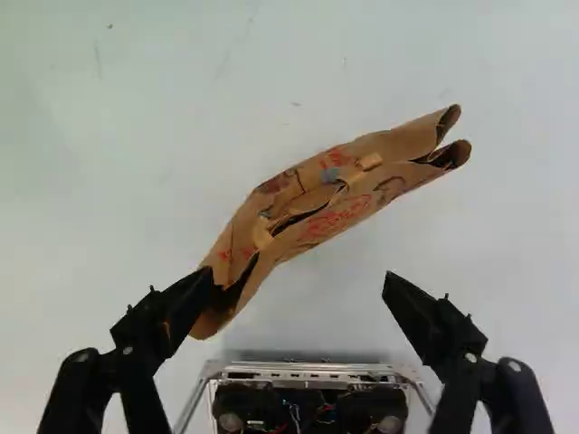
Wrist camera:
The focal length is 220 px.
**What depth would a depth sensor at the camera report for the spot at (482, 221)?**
19.5 inches

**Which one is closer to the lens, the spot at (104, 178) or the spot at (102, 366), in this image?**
the spot at (102, 366)

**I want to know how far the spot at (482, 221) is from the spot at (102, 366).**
26.0 inches

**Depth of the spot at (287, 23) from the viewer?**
17.2 inches

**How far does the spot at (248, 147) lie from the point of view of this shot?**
19.0 inches

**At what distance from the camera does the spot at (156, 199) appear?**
19.9 inches

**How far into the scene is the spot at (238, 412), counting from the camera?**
19.3 inches

